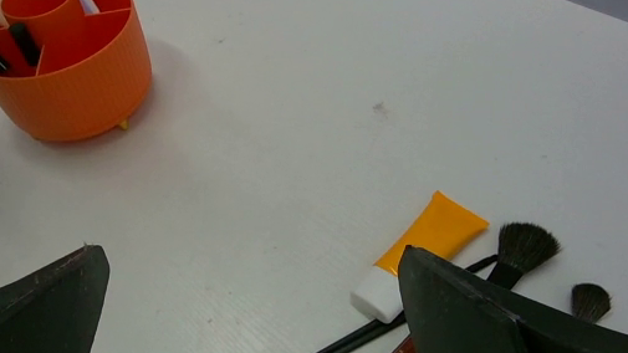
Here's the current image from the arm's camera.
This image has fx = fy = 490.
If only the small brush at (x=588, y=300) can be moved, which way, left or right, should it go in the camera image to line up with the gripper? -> left
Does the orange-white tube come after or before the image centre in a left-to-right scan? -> after
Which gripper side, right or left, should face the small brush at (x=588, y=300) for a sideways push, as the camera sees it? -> right
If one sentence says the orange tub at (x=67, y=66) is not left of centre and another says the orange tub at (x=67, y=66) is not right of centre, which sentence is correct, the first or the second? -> the second
